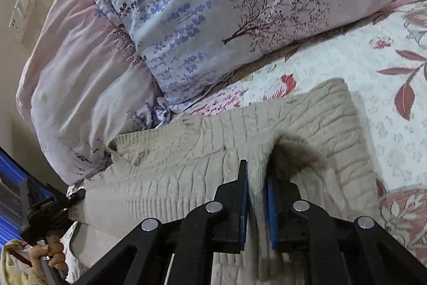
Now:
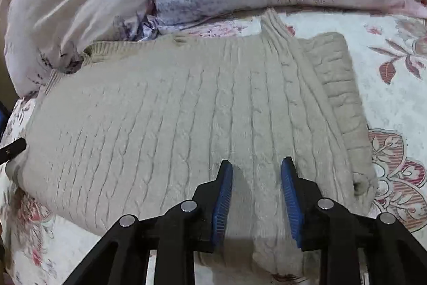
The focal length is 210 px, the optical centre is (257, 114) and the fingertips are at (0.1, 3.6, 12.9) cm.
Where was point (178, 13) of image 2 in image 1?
[181, 92]
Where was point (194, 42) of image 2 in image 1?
[201, 123]
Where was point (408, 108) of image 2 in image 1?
out of view
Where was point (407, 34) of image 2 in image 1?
[419, 30]
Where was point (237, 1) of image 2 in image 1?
[230, 64]
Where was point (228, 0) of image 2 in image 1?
[220, 66]
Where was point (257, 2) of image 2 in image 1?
[251, 56]
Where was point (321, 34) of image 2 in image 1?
[317, 88]
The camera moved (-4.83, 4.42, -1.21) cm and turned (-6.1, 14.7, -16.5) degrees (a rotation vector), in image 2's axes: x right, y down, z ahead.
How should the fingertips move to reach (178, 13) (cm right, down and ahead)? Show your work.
In image 1: (181, 92)
Lens distortion: too large to triangulate
Depth ≈ 26.3 cm
Right of the camera ≈ -11.4 cm
Down from the camera ≈ -14.6 cm
Offset = (right, down, depth) − fingertips = (-11.4, -14.6, 26.3) − (0.1, 3.6, 12.9) = (-11.5, -18.2, 13.4) cm
Would the fingertips close on that exact spot? no
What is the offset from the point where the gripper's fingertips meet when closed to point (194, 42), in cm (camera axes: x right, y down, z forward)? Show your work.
In image 1: (201, 123)
Lens distortion: small
Corrected for the turn = (201, 123) rotated by (6.1, -14.7, 16.5) degrees = (141, 74)
Disparity in x = 141 − 194 = -53 px
Pixels from centre = 141 − 257 = -116 px
Depth = (focal length × move right − pixels from centre × move ahead) ÷ disparity = (210 × (-4.83) − (-116) × (-1.21)) ÷ (-53) = (-1014.3 − 140.36) ÷ (-53) = -1154.66 ÷ (-53) = 21.8 cm
Right of the camera ≈ -7.0 cm
Down from the camera ≈ -8.0 cm
Offset = (right, down, depth) − fingertips = (-7.0, -8.0, 21.8) − (0.1, 3.6, 12.9) = (-7.1, -11.6, 8.9) cm
Would the fingertips close on that exact spot? no
